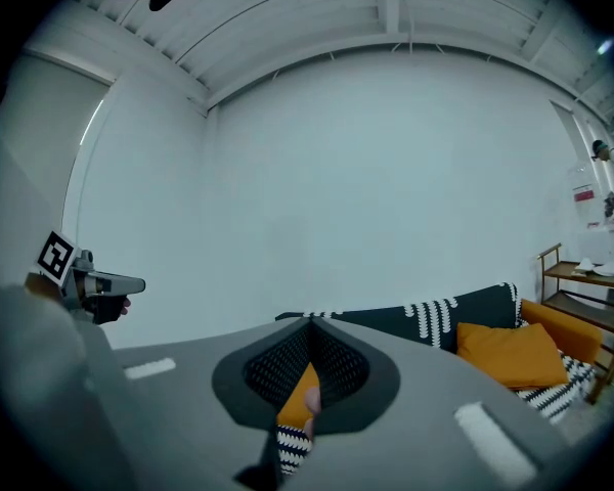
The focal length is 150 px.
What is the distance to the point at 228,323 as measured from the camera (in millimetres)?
1197

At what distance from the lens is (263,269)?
105.7 cm

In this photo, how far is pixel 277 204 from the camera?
101.2cm

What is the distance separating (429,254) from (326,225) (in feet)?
1.979

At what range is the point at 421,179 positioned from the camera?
27.88 inches

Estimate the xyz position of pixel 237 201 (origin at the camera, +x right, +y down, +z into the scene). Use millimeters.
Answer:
(-539, -344, 1131)

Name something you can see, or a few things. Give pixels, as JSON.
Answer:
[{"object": "small cushion", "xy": [508, 353]}]

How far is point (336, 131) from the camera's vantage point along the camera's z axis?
0.866 meters

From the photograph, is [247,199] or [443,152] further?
[247,199]

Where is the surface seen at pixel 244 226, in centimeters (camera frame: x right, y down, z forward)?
(-46.9, -14.0, 111.1)

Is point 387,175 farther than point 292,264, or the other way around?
point 292,264

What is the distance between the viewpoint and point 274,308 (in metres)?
1.032

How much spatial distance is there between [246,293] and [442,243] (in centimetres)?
133.0

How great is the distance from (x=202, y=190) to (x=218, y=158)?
0.342m

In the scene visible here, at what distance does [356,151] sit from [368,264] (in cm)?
67.9

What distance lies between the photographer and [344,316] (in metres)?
0.832

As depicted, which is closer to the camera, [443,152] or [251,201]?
[443,152]

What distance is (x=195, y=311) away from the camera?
100.7 cm
